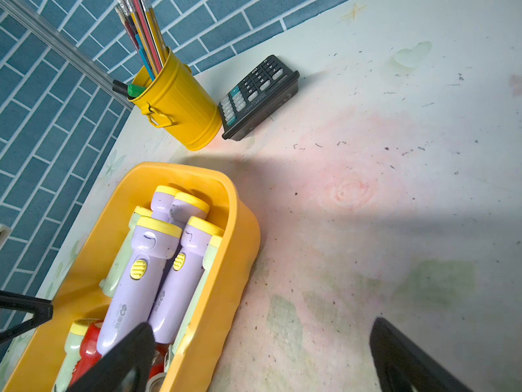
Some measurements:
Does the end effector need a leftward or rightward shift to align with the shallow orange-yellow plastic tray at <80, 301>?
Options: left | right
left
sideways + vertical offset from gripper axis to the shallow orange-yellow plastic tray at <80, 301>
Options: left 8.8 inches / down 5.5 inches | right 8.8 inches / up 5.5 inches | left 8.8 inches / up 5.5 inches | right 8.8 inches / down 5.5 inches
left 8.8 inches / down 5.5 inches
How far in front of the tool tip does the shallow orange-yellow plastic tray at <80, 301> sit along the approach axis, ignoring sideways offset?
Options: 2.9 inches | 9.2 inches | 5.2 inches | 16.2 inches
5.2 inches
